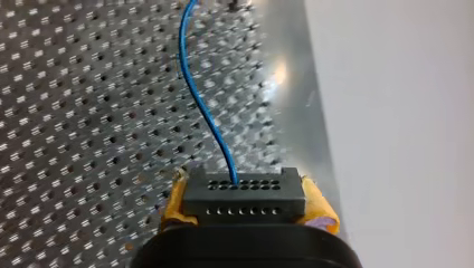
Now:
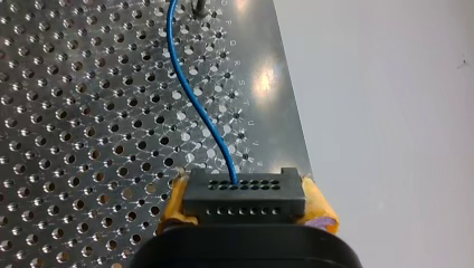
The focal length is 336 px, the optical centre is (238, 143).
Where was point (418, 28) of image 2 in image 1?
[440, 28]
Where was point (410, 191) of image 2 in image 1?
[426, 184]
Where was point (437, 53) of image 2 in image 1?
[457, 52]
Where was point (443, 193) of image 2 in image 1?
[457, 187]
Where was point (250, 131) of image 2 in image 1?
[277, 119]
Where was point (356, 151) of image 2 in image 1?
[375, 143]
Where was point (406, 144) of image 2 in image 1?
[423, 139]
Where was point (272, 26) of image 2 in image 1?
[301, 21]
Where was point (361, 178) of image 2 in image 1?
[379, 168]
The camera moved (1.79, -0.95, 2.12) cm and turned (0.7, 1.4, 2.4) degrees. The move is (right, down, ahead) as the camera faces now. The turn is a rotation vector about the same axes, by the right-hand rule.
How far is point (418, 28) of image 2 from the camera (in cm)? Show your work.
In image 1: (440, 28)
Lens distortion: small
Without the rotation = (440, 28) rotated by (-0.7, -1.4, -2.4) degrees = (423, 26)
Shift in x = 423 − 418 = 5 px, too small to triangulate
Depth by eye ≈ 36.6 cm
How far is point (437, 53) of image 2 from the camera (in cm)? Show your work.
In image 1: (457, 52)
Lens distortion: small
Without the rotation = (457, 52) rotated by (-0.7, -1.4, -2.4) degrees = (441, 49)
Shift in x = 441 − 437 = 4 px, too small to triangulate
Depth by eye ≈ 36.8 cm
